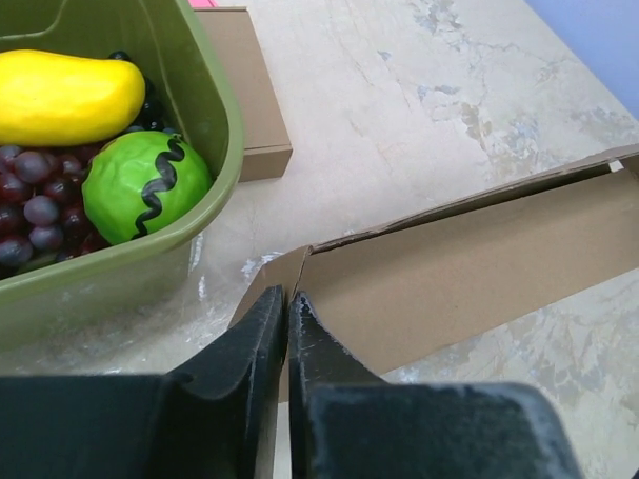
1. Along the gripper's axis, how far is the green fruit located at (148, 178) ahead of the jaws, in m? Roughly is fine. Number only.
0.10
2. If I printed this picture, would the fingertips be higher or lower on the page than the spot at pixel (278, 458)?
higher
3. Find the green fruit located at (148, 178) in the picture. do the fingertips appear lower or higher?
lower
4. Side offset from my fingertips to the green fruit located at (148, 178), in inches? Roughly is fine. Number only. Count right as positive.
-3
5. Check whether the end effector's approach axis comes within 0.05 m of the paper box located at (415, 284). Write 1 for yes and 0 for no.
0
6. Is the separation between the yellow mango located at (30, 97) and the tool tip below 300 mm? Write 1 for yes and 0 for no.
1
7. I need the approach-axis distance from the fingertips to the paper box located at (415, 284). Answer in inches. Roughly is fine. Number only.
1
